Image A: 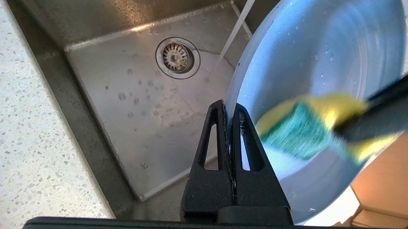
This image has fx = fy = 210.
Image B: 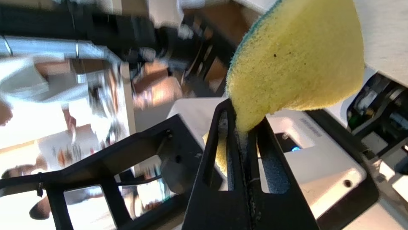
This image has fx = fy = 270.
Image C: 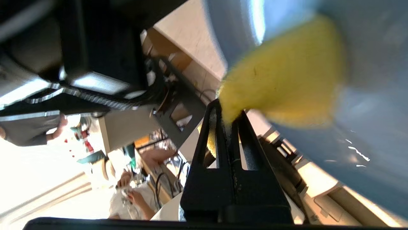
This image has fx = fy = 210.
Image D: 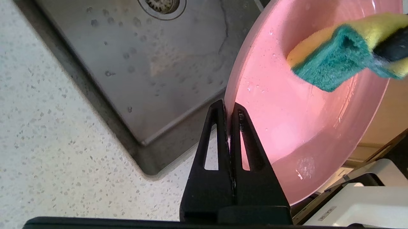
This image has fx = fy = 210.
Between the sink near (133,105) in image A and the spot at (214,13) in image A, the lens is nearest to the sink near (133,105) in image A.
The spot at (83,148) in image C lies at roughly one hundred sixty-six centimetres from the camera.
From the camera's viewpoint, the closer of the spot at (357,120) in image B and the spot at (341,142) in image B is the spot at (341,142) in image B.
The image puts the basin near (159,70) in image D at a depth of forty-seven centimetres.
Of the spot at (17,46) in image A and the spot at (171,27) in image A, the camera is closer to the spot at (17,46) in image A.
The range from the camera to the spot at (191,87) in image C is forty-eight centimetres.
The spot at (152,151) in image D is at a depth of forty-three centimetres.
